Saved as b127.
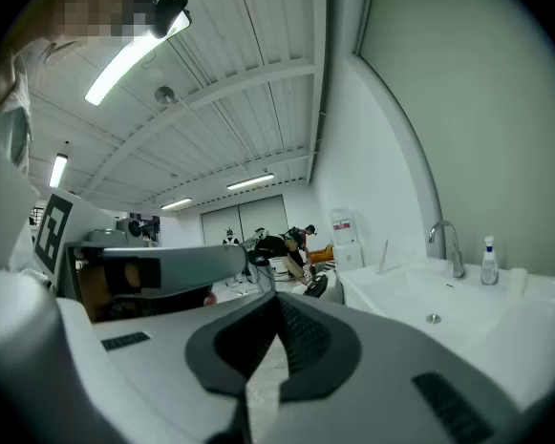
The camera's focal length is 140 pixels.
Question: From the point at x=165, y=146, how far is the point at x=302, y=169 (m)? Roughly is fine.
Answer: 3.33 meters

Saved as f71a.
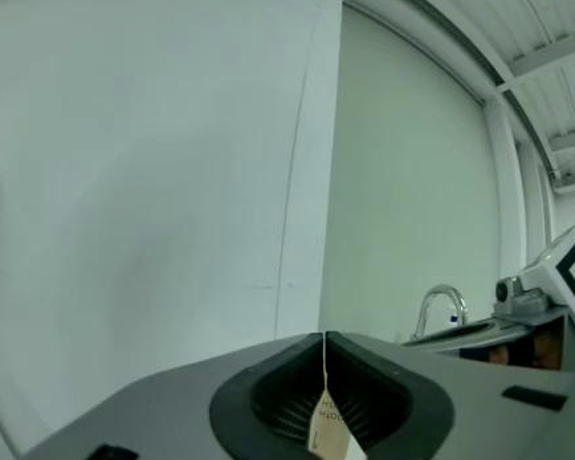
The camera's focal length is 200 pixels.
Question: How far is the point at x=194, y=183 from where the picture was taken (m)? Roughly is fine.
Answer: 0.37 meters

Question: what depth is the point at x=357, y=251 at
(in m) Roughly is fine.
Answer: 0.61 meters

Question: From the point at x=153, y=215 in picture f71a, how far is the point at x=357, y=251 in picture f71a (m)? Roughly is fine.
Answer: 0.55 meters

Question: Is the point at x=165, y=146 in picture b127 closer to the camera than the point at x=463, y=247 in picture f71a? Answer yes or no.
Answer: No

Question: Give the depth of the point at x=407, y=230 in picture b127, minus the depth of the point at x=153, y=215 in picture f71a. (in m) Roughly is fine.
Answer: 0.38 meters

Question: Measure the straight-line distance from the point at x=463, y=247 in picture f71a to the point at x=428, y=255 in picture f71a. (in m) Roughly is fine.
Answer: 0.32 meters

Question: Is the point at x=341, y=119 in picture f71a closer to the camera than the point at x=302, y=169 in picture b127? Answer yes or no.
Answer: Yes

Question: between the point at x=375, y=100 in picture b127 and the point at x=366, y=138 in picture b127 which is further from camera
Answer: The point at x=366, y=138 in picture b127

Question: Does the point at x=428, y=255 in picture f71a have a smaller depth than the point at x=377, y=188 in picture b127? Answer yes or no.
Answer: Yes

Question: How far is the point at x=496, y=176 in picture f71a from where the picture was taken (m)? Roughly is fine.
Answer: 1.02 meters

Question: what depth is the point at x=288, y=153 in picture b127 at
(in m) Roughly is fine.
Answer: 3.01 meters

